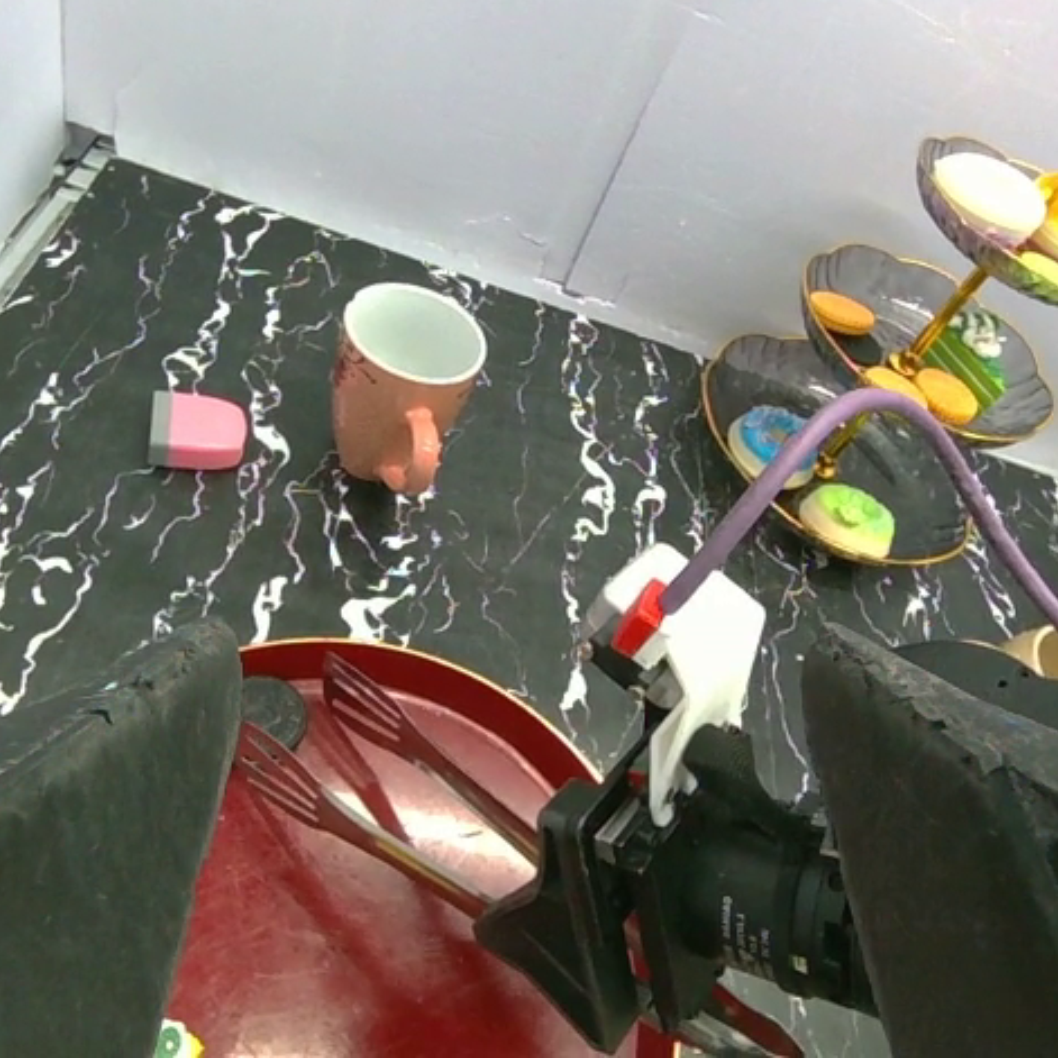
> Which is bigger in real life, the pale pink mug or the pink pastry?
the pale pink mug
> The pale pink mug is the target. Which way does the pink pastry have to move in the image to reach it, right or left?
right
